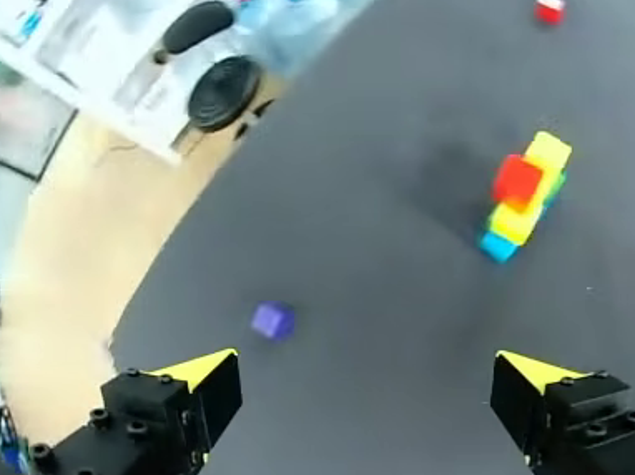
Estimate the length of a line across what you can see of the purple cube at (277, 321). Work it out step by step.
Physical span ≈ 4.7 cm
Edge pixels: (253, 313), (294, 327)
Span in pixels = sqrt((294 - 253)^2 + (327 - 313)^2) = 43 px
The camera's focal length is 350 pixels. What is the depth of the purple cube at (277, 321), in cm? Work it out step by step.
Depth = focal length * physical span / span in pixels = 350 * 4.7 / 43 = 38.3 cm
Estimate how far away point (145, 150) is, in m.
1.63
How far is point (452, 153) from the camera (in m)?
0.38
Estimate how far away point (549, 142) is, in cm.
26.2
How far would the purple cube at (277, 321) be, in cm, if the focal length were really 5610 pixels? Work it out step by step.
Depth = focal length * physical span / span in pixels = 5610 * 4.7 / 43 = 613.2 cm
